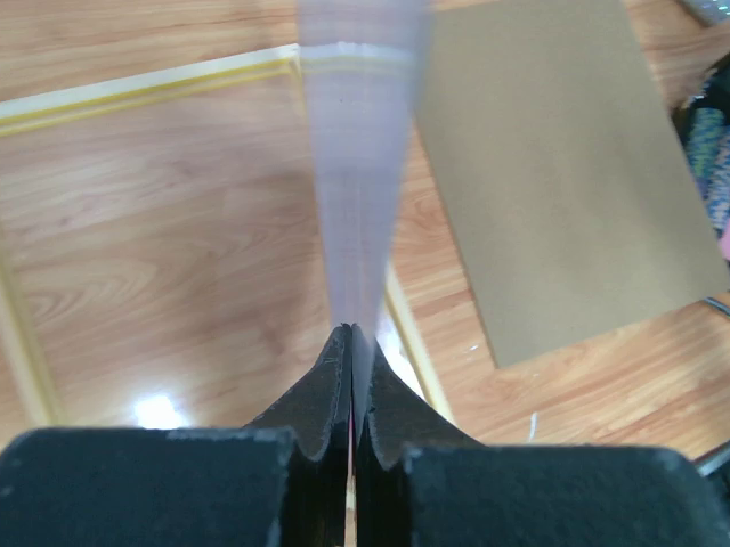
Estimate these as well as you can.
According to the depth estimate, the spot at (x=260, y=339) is 46 centimetres from the camera.
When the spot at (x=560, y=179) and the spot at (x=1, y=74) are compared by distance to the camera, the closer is the spot at (x=1, y=74).
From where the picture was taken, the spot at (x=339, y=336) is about 13 centimetres away.
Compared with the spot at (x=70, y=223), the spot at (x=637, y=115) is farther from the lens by 16 centimetres.
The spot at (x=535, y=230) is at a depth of 55 centimetres.
